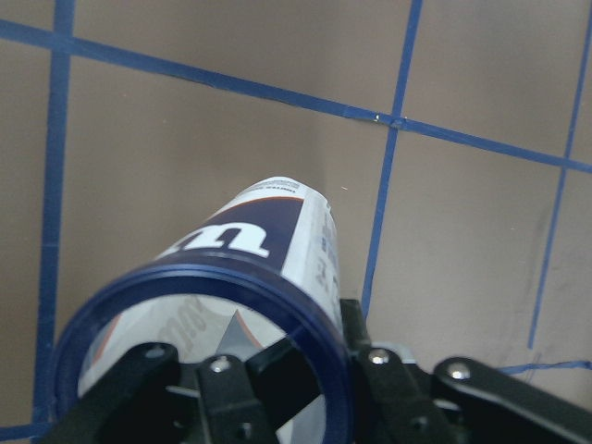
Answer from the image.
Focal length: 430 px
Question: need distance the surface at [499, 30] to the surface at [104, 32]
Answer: Approx. 32.2 cm

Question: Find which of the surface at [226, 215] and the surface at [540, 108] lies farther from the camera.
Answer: The surface at [540, 108]

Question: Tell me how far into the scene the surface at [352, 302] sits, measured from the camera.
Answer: Approx. 15.9 cm

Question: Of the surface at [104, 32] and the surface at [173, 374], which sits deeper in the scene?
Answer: The surface at [104, 32]

